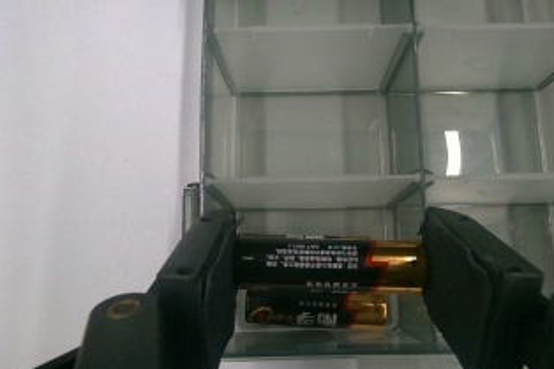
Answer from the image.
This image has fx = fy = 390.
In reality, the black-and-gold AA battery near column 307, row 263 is 12 mm wide.
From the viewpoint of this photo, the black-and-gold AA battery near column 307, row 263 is 84 mm away.
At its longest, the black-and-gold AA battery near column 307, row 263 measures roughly 42 mm.
